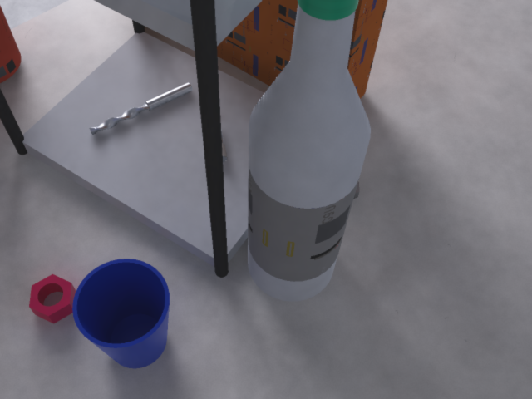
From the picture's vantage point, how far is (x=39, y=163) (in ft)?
1.94

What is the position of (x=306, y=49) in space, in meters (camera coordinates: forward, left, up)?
(0.314, -0.021, 0.076)

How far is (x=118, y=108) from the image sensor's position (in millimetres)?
607

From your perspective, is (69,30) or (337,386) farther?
(69,30)

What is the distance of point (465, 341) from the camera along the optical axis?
508 millimetres

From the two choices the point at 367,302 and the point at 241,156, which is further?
the point at 241,156

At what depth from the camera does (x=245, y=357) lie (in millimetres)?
495

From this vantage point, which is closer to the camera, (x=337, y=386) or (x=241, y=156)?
(x=337, y=386)

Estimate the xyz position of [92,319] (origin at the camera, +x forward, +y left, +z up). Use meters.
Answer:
(0.459, 0.129, -0.089)

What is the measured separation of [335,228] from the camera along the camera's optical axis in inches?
17.03

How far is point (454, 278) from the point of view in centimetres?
53.8

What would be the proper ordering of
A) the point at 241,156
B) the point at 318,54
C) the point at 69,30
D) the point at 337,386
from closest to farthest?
the point at 318,54 < the point at 337,386 < the point at 241,156 < the point at 69,30

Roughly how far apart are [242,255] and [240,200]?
0.05m

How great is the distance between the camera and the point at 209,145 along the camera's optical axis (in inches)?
14.76

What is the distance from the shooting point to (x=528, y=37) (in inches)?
27.67

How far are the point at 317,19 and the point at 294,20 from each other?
272 millimetres

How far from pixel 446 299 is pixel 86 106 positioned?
0.38 m

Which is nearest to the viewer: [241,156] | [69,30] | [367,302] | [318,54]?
[318,54]

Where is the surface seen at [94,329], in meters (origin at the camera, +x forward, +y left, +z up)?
(0.458, 0.127, -0.096)

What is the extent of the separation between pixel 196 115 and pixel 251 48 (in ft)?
0.30

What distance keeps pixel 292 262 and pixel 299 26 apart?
0.20 meters

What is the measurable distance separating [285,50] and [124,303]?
0.923 ft

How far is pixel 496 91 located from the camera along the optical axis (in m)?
0.66
